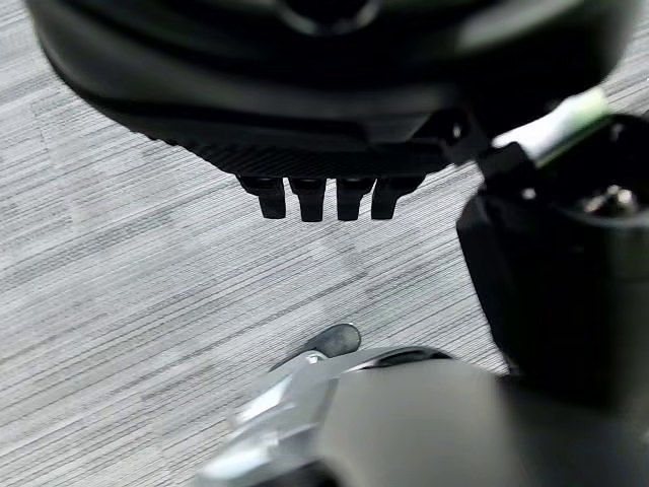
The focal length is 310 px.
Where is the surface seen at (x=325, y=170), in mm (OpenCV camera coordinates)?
(-4, -22, 80)

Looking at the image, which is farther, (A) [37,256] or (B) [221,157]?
(A) [37,256]

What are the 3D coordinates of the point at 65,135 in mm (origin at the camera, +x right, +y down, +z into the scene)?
(-571, -248, 639)

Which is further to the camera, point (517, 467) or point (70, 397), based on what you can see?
point (70, 397)

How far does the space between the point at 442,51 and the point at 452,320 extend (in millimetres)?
626

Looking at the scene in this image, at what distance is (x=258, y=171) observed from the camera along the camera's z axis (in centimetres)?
8.4

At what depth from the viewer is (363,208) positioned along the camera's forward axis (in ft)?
2.131

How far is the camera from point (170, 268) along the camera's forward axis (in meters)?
0.608

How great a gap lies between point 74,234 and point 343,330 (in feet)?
1.839

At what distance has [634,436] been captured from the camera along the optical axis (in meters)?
0.068

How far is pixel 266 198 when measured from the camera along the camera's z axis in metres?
0.138

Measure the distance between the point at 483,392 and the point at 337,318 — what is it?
20.84 inches

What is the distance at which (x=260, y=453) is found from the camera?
114 mm

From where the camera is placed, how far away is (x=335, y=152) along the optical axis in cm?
6.9

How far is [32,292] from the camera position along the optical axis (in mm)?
580

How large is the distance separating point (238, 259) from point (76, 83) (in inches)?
23.20

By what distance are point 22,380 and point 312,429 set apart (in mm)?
745

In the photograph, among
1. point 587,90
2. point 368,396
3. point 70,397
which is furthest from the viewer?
point 70,397

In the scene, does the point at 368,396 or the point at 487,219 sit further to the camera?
the point at 368,396

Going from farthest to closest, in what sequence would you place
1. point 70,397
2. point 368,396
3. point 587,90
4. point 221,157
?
point 70,397 → point 368,396 → point 221,157 → point 587,90

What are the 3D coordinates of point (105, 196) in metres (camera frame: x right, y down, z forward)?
(-0.472, -0.117, 0.624)

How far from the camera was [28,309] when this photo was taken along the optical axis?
0.574 metres

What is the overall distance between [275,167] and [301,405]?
0.339 ft
